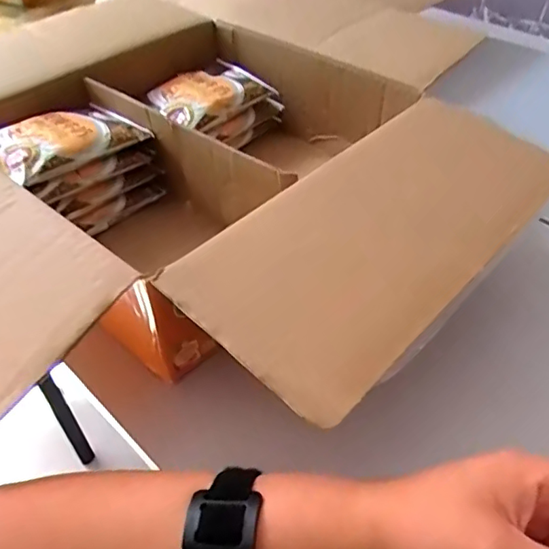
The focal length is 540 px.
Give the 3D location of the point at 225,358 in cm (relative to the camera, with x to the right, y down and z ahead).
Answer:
(-3.6, 6.2, 39.9)

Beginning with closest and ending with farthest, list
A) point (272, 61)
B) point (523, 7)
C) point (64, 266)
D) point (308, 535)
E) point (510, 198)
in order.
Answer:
point (308, 535)
point (64, 266)
point (510, 198)
point (272, 61)
point (523, 7)

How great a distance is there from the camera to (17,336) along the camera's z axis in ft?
1.04

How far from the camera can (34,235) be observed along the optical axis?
0.35 m

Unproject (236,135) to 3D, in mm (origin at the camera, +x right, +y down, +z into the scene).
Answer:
(-38, -142, 554)

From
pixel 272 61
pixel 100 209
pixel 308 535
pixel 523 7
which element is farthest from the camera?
pixel 523 7

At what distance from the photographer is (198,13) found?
28.97 inches

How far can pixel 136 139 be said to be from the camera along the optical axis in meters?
0.47

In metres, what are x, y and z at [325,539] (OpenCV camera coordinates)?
(0.024, 0.125, 0.257)

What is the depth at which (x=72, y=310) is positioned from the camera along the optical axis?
1.017 feet

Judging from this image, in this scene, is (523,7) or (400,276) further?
(523,7)

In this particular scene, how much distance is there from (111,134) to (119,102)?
0.13m

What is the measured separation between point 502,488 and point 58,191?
15.02 inches

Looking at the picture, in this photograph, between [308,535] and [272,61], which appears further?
[272,61]

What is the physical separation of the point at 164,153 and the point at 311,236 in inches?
8.86

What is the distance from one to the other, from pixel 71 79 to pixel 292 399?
412 millimetres

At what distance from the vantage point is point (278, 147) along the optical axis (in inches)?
24.54

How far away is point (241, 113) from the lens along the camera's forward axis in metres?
0.55

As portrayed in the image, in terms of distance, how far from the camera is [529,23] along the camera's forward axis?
961mm

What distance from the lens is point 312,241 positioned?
32.2cm

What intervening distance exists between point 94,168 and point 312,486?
32.1 centimetres

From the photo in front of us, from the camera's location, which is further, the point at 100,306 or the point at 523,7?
the point at 523,7

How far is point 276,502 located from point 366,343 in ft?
0.30
